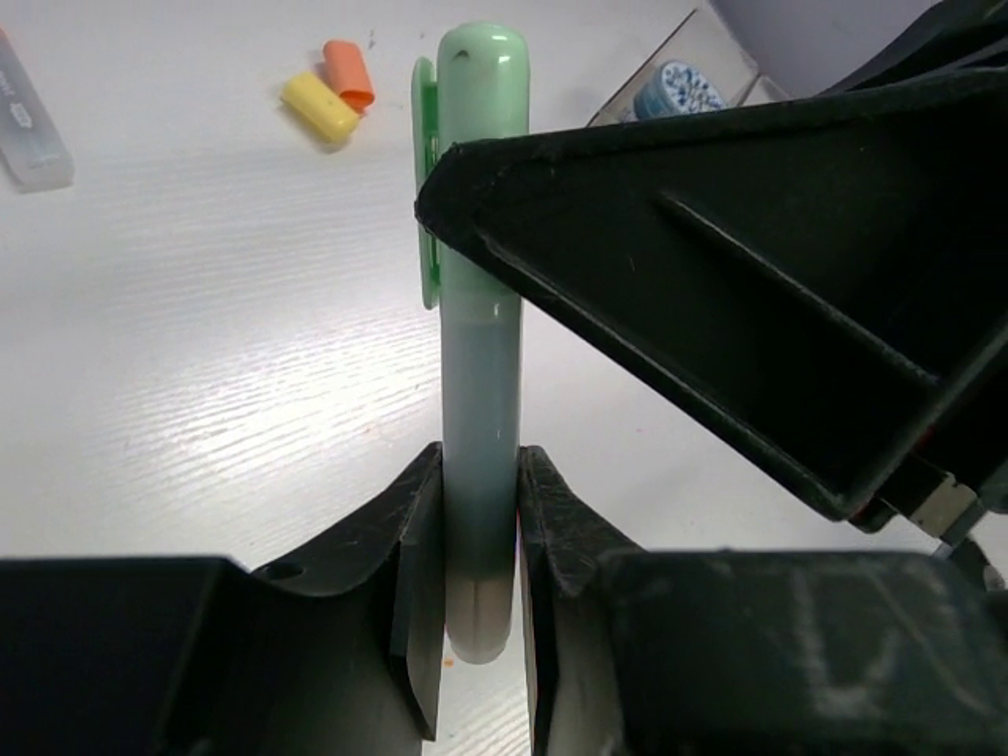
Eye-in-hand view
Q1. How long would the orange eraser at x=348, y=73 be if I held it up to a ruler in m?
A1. 0.046 m

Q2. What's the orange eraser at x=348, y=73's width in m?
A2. 0.025 m

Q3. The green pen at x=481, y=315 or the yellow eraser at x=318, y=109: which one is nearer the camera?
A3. the green pen

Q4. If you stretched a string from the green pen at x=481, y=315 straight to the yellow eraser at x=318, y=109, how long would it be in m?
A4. 0.304 m

